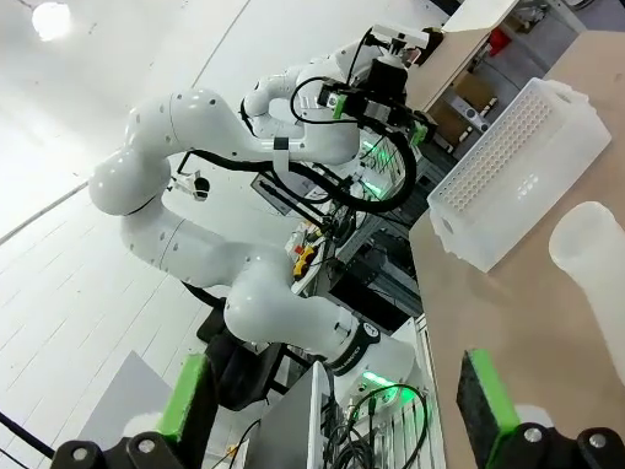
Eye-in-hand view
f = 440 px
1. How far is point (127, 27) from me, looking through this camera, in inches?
Estimated at 161.4 inches.
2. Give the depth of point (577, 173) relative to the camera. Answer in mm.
It's about 521 millimetres away.
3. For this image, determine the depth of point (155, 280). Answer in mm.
Somewhere near 3395 millimetres.
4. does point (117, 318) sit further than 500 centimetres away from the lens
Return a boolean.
false
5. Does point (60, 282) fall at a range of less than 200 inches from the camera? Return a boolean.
true
